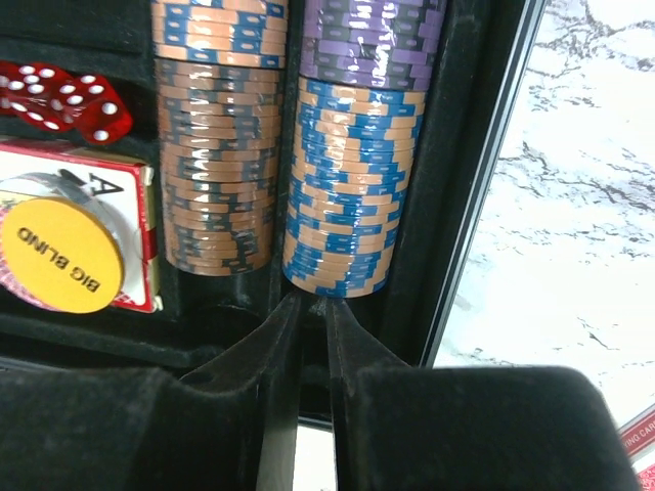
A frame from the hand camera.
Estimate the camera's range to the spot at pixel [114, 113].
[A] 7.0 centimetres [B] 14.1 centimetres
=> B
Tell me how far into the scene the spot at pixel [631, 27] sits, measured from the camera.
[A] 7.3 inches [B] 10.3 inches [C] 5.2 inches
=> C
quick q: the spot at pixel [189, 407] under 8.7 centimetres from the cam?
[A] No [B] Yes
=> B
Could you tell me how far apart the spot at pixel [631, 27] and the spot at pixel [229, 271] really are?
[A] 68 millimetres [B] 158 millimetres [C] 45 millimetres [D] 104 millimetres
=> B
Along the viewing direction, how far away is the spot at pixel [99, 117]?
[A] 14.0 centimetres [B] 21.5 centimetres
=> A
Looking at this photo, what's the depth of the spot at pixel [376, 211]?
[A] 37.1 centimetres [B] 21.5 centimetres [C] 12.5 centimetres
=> C
